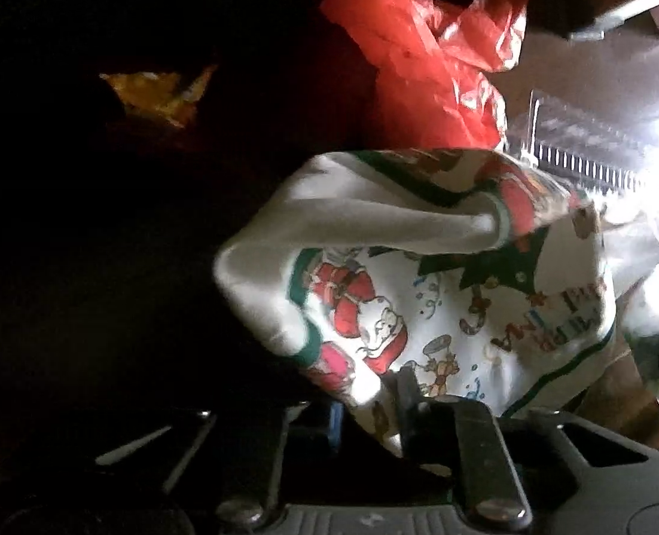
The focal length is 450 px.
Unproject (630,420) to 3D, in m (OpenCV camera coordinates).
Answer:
(0.194, 0.101, 0.231)

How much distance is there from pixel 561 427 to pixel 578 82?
0.21 meters

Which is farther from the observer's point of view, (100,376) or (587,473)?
(100,376)

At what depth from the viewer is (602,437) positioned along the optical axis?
7.2 centimetres

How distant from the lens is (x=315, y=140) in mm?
165

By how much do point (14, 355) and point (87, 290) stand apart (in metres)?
0.05

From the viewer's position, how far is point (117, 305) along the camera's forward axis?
0.554 ft

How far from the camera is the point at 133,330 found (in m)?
0.17

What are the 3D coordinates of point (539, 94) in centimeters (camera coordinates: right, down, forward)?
(10.8, -9.1, 20.4)

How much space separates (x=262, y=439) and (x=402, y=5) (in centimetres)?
14.0

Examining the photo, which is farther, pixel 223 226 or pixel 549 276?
pixel 223 226

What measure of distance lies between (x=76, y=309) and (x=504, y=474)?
0.553 ft

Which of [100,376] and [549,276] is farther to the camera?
[100,376]

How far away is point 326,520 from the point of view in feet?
0.18

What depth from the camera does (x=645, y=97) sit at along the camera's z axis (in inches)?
8.54

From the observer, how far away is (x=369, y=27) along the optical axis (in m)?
0.14

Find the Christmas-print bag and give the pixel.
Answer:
(435, 292)

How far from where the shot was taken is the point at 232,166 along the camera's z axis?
169 millimetres
